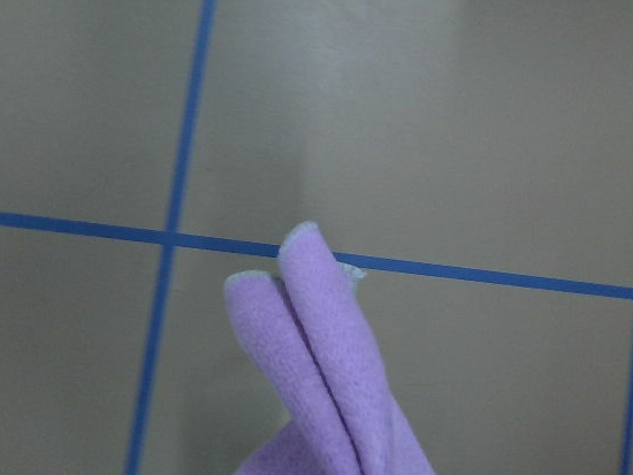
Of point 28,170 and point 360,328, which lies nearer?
point 360,328

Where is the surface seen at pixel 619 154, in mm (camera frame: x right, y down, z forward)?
(262, -72, 459)

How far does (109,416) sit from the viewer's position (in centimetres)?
39.4

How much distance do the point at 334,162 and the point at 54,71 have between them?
0.222 metres

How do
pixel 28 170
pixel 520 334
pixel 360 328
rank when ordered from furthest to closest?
pixel 520 334 > pixel 28 170 > pixel 360 328

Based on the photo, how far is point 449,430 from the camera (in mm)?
427

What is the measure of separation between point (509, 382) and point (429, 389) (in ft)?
0.223

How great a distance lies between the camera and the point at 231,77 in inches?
16.53

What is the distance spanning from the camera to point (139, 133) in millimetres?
408

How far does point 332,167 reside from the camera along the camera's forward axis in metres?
0.426

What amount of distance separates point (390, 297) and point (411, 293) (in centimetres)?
1.7

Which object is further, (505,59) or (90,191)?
(505,59)

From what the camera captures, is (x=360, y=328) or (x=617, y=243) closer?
(x=360, y=328)

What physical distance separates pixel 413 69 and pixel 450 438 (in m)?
0.302

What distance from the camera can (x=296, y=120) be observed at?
424 mm

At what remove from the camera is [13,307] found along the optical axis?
39.0cm

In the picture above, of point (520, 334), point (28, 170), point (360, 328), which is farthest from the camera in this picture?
point (520, 334)

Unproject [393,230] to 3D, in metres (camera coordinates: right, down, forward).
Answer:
(0.062, -0.006, 0.430)

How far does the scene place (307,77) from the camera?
0.428 m

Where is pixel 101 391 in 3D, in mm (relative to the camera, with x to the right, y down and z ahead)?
(-159, 114, 394)

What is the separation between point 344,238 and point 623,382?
268 mm

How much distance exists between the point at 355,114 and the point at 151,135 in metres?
0.160

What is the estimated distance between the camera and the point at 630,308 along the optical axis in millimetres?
452
